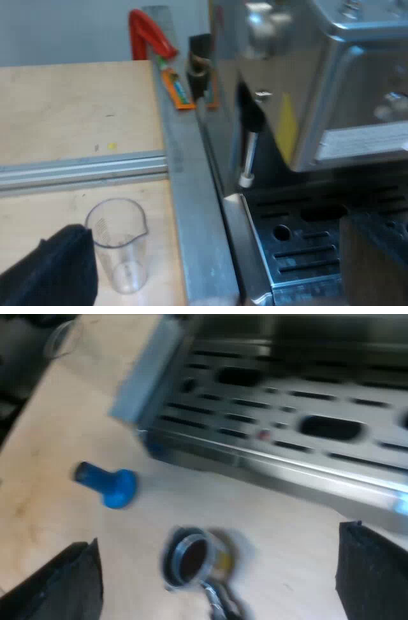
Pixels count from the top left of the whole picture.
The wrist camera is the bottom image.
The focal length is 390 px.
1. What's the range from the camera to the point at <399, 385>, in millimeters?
295 mm
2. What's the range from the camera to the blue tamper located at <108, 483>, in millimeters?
454 mm
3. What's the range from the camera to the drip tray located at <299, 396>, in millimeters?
336 mm
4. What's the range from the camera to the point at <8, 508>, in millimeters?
592 mm
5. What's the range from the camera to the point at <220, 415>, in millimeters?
372 mm
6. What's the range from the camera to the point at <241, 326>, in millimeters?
384 mm
